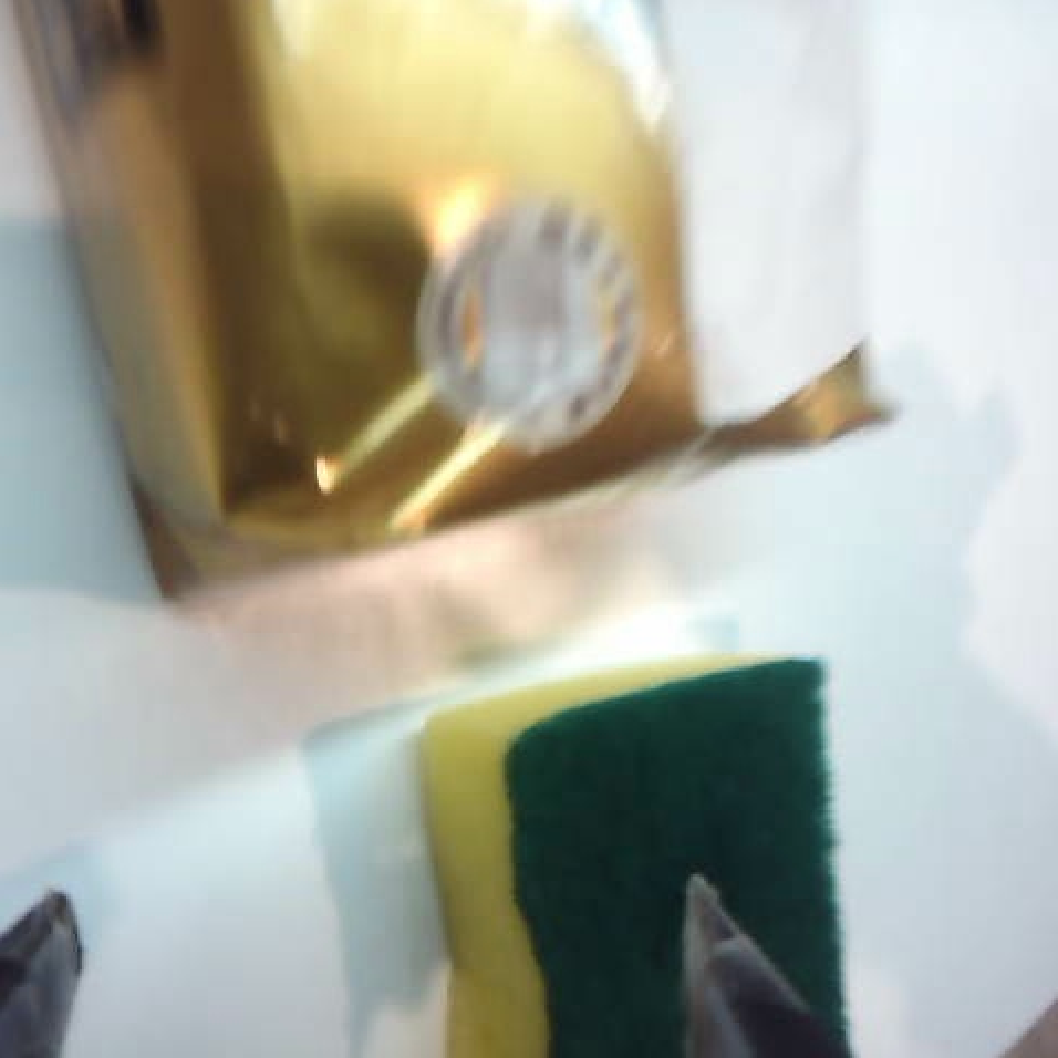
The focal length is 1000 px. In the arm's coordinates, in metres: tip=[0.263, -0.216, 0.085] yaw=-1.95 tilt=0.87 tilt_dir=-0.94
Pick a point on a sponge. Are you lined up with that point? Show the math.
Sponge: pixel (581, 793)
Spot straight below the gripper: (184, 860)
Error right in the picture ≈ 0.051 m
Error up in the picture ≈ 0.011 m
Picture right, in the arm's axes = (cos(yaw), sin(yaw)) = (cos(-1.95), sin(-1.95)) = (-0.370, -0.929)
Picture up, in the arm's axes = (-sin(yaw), cos(yaw)) = (0.929, -0.370)
Move = error right × picture right + error up × picture up = 0.051 × (-0.370, -0.929) + 0.011 × (0.929, -0.370) = (-0.009, -0.051) m
Goal = tip + move = (0.263, -0.216) + (-0.009, -0.051) = (0.254, -0.267) m
Distance to move = √((-0.009)² + (-0.051)²) = 0.052 m
Lined up (within 0.02 m)? 0.052 ≥ 0.02, so no
